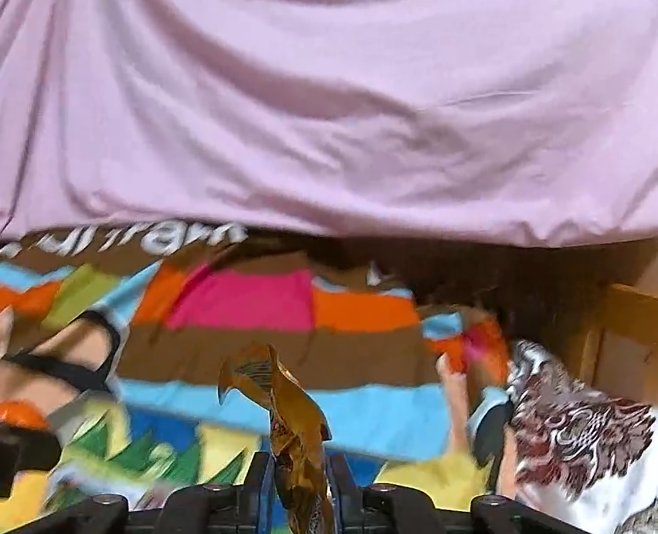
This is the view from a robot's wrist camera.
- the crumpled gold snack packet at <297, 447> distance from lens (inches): 5
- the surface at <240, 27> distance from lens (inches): 27
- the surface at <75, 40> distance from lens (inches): 32
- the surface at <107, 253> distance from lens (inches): 22
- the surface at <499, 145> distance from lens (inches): 21
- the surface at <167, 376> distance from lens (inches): 18
